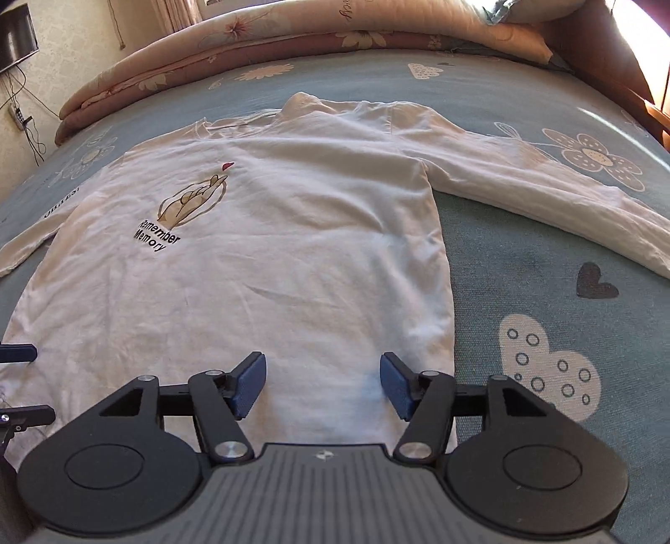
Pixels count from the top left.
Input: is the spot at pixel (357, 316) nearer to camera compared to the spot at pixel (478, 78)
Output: Yes
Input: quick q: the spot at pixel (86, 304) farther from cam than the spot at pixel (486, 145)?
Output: No
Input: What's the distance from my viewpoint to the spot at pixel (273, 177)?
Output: ~27.8 cm
